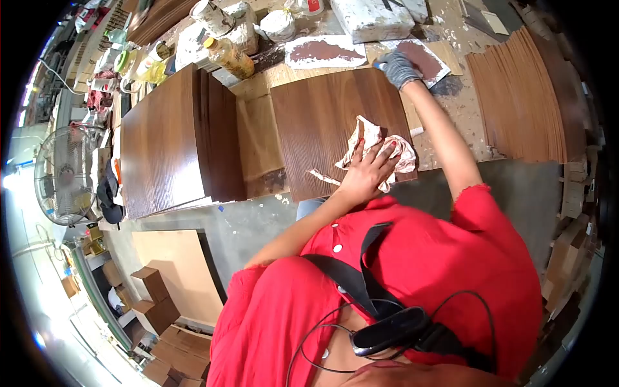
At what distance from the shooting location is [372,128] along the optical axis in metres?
0.438

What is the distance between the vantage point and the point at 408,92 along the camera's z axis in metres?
0.332

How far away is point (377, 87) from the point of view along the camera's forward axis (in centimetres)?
44.5

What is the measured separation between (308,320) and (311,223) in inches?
9.60

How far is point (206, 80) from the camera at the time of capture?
0.361 meters

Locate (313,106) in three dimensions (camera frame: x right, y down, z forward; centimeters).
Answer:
(1.0, -23.0, 47.4)

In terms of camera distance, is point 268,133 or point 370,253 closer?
point 370,253

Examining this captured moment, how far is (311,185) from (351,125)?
18.3 cm

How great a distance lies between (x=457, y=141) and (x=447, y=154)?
3.4 cm

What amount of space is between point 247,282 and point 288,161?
319 mm

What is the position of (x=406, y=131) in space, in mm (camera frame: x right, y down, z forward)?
(250, -167, 452)

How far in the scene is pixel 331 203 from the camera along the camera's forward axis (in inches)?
16.83

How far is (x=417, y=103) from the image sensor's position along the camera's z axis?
325 millimetres

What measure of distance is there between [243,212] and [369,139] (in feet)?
4.245

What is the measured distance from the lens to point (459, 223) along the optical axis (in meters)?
0.254

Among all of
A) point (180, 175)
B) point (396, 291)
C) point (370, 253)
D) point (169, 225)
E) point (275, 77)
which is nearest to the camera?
point (396, 291)

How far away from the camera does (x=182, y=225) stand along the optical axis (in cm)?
169.5

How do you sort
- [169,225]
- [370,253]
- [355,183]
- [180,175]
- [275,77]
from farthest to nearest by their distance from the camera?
[169,225]
[275,77]
[355,183]
[180,175]
[370,253]

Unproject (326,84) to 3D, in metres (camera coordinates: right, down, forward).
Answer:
(0.044, -0.293, 0.460)

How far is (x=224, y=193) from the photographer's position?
42.2cm

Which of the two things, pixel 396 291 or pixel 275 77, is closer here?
pixel 396 291

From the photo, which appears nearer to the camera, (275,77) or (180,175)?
(180,175)

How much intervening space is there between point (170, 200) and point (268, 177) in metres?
0.262
